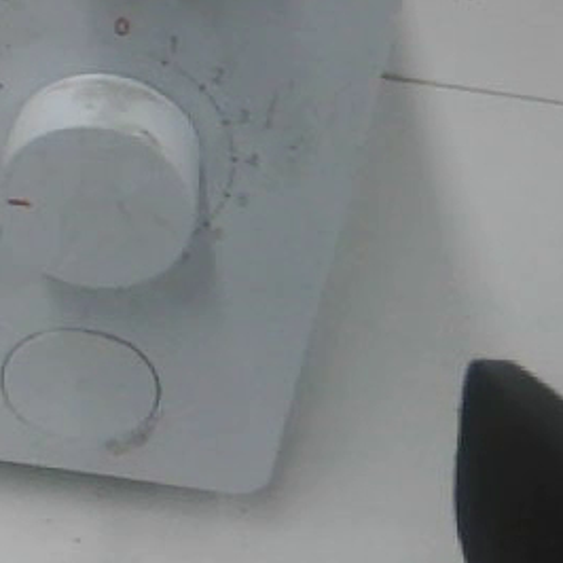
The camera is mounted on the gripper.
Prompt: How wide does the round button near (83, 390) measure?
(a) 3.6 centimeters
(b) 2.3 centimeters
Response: (a) 3.6 centimeters

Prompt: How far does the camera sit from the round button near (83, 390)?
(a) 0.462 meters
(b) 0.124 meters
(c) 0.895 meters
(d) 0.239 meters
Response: (d) 0.239 meters

